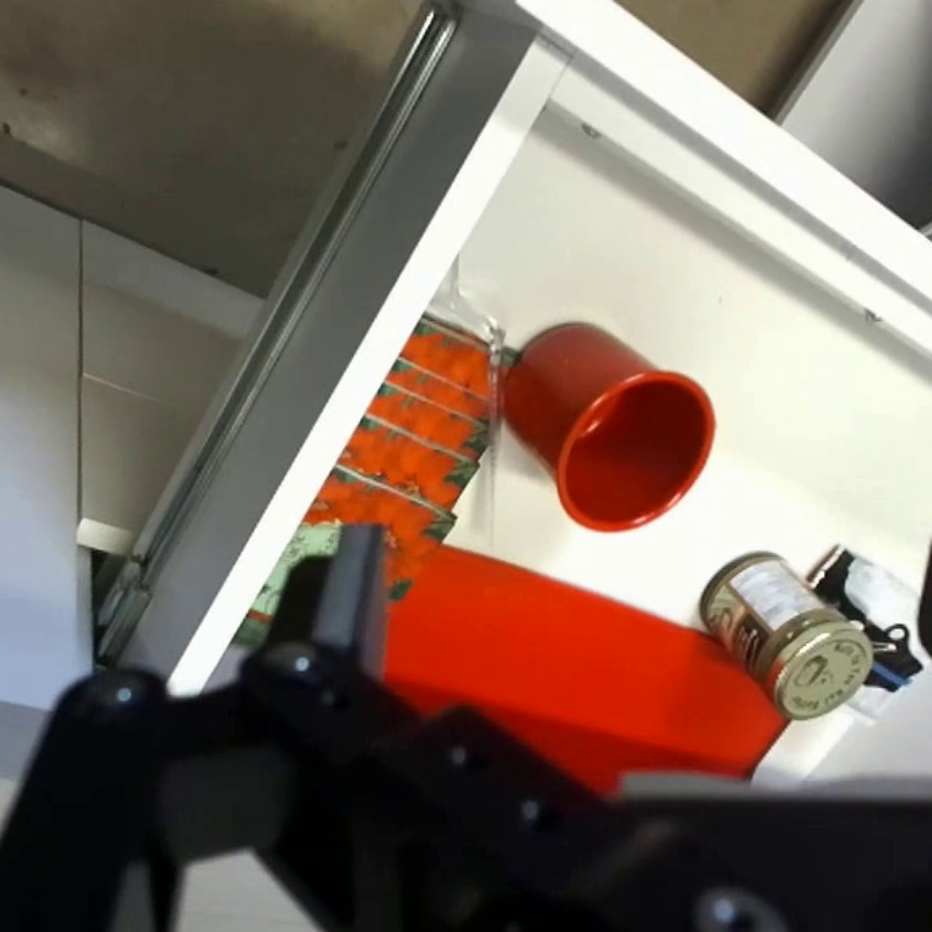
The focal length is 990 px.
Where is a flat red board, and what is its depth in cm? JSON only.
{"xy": [564, 662], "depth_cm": 65.8}
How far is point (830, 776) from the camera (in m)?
0.789
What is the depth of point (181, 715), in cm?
11.0
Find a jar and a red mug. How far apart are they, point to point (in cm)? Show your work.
Jar: at (787, 635), depth ≈ 63.0 cm
Red mug: at (635, 447), depth ≈ 56.5 cm
Offset in the image plane ≈ 16.2 cm
Depth offset = 63.0 - 56.5 = 6.5 cm
Total distance = √(offset in the image plane² + depth offset²) = √(16.2² + 6.5²) = 17.5 cm
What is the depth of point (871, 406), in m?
0.638
